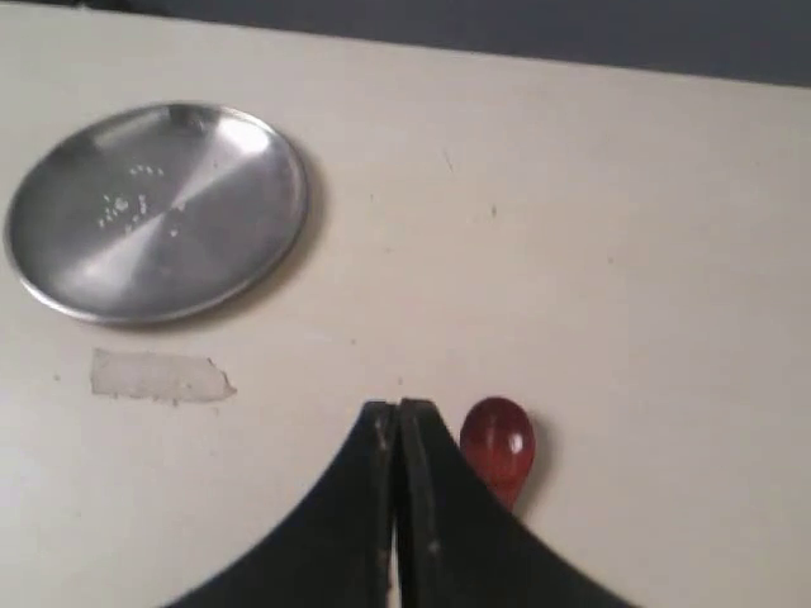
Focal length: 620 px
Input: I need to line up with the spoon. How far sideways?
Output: right 52 mm
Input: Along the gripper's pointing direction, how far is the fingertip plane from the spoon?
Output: 177 mm
